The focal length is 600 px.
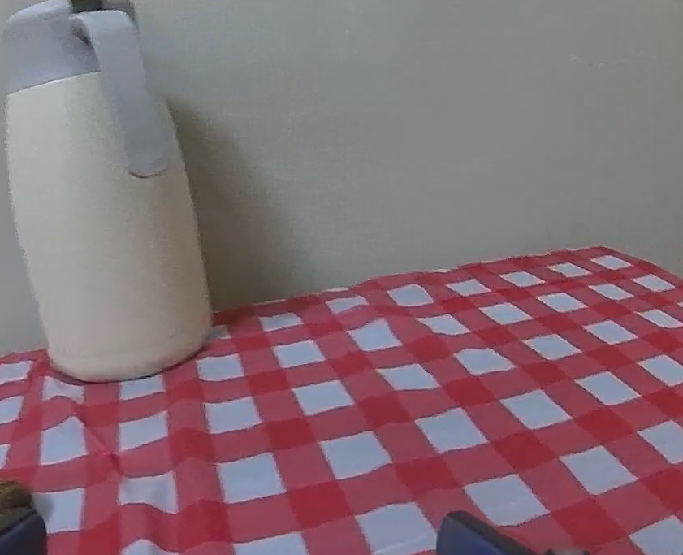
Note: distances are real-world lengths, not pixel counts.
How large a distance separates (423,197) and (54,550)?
445 mm

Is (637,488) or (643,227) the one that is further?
(643,227)

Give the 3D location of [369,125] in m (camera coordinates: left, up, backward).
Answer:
(-0.028, 0.138, -0.539)

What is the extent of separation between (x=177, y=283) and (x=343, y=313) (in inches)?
5.19

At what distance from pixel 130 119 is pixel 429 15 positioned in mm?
334

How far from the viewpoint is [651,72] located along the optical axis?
62.0 cm

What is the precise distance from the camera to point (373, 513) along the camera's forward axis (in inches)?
10.14

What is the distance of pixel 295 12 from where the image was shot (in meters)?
0.493

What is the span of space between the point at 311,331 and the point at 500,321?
14.3 cm

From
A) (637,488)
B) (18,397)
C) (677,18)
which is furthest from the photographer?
(677,18)

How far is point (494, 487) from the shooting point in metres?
0.268

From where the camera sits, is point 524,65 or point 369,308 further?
point 524,65

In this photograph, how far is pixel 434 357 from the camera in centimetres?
39.6

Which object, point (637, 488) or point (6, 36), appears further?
point (6, 36)

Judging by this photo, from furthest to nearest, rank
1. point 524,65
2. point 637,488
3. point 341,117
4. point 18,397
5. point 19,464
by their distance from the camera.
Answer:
point 524,65 > point 341,117 > point 18,397 > point 19,464 > point 637,488

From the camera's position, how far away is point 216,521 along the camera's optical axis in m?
0.256

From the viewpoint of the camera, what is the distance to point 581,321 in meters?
0.438

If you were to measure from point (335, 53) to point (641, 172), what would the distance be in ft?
1.271

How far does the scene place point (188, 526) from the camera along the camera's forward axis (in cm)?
25.0

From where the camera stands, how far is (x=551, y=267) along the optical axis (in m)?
0.553

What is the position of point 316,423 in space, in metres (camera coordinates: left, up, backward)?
(0.013, -0.081, -0.330)

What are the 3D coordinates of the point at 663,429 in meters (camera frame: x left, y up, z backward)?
(-0.184, -0.076, -0.299)

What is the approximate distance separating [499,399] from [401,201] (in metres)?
0.268
